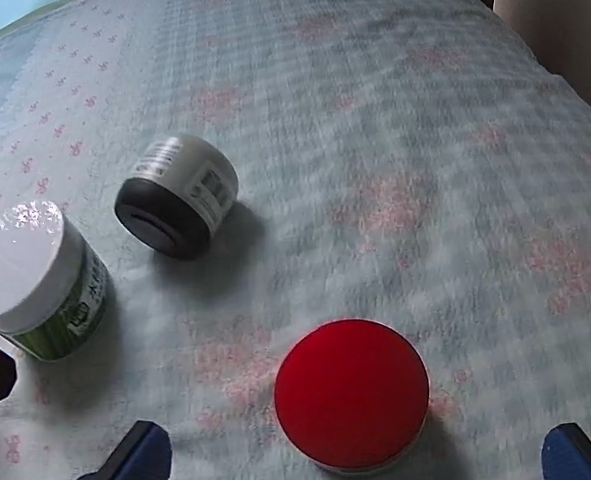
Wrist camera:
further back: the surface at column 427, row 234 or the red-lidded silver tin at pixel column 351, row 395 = The surface at column 427, row 234.
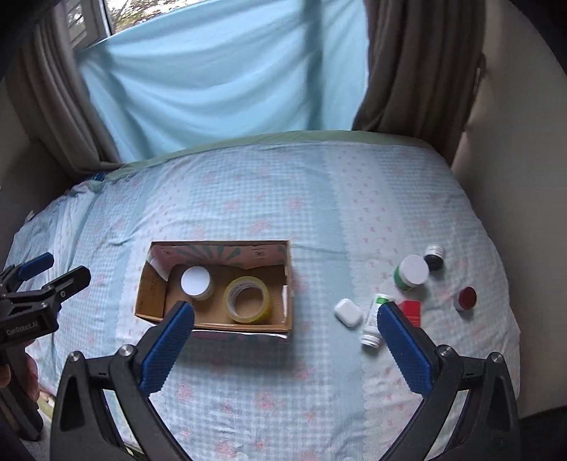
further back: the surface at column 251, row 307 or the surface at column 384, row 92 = The surface at column 384, row 92.
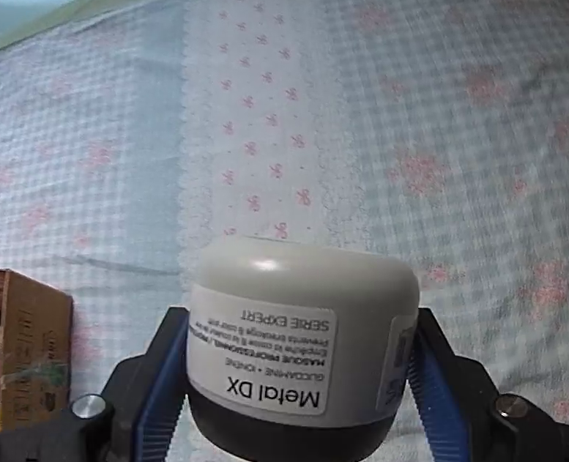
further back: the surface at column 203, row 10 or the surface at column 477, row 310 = The surface at column 203, row 10.
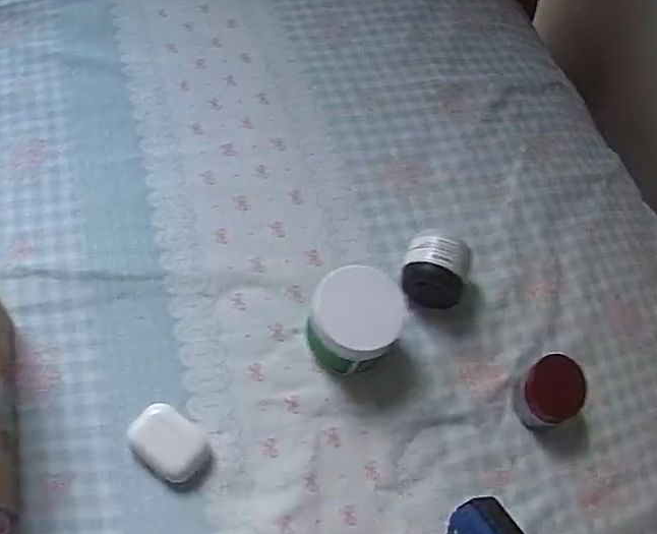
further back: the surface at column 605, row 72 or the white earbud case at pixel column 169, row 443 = The surface at column 605, row 72.
